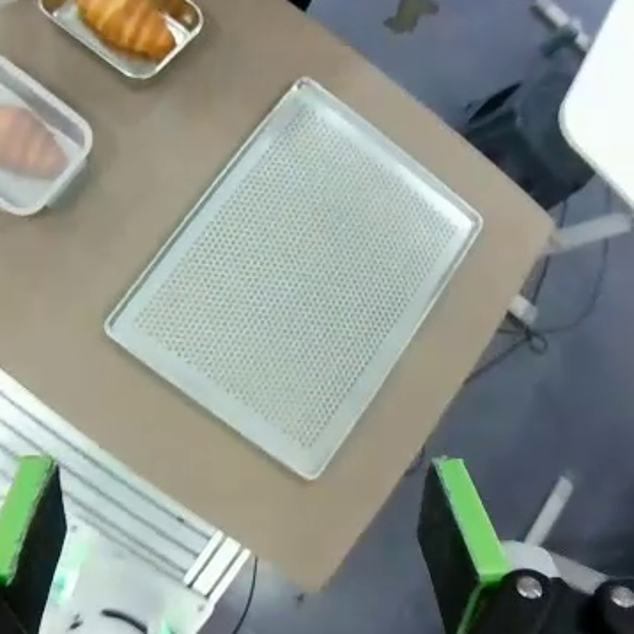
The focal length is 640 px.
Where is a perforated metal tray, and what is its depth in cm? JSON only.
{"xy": [278, 309], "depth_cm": 75.9}
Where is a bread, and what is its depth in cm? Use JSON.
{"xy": [124, 20], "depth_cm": 72.0}
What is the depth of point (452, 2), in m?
1.848
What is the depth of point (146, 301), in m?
0.735
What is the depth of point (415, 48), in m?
1.807
